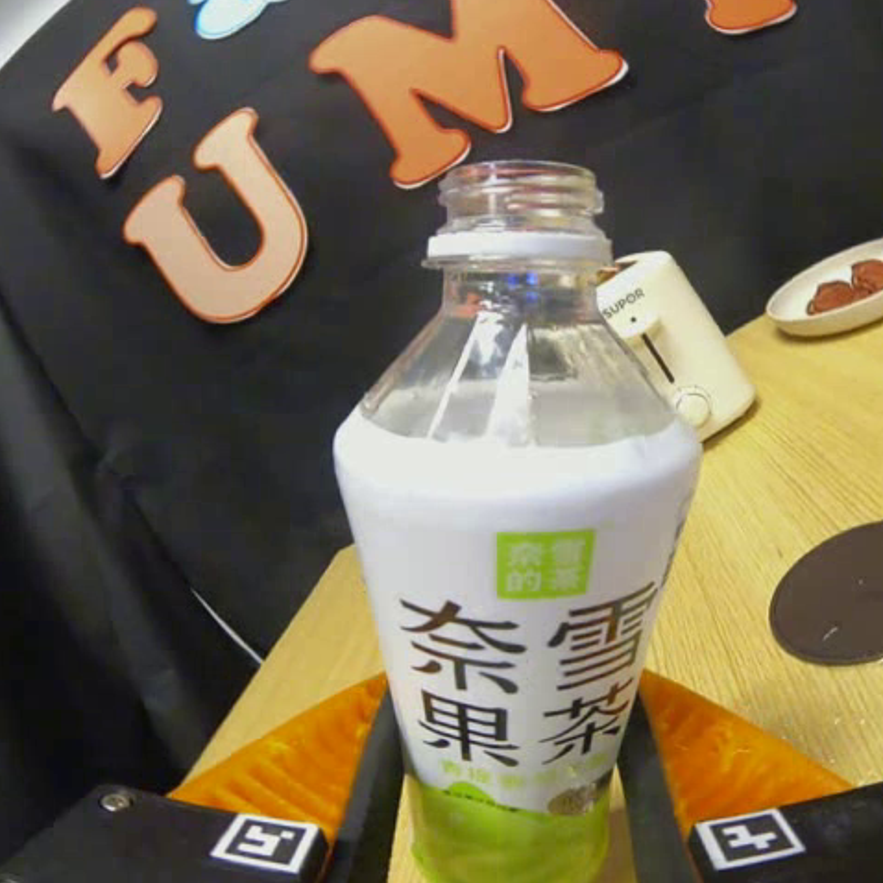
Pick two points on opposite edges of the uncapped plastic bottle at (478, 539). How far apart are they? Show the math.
Physical span ≈ 5.1 cm
Endpoints: (360, 564), (692, 496)
Span in pixels = √((692 - 360)² + (564 - 496)²) = 339 px
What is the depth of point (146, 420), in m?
0.79
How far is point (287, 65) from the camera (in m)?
0.65
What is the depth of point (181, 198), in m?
0.72
